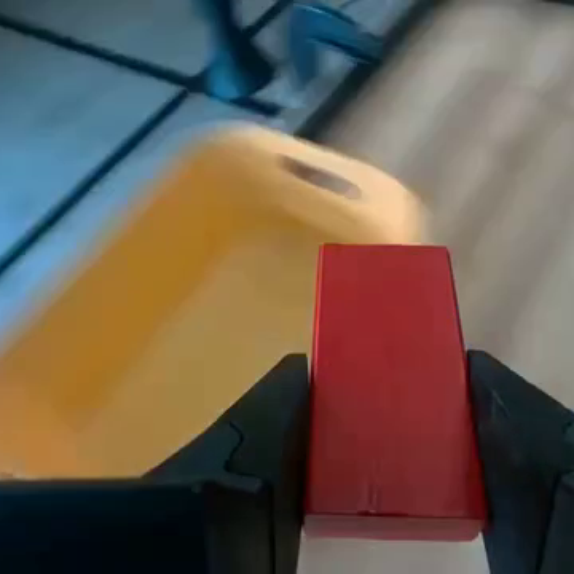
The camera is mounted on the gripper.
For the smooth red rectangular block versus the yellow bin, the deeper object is the yellow bin.
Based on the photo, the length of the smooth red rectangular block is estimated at 2.3 in.
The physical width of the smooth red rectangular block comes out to 1.1 in.
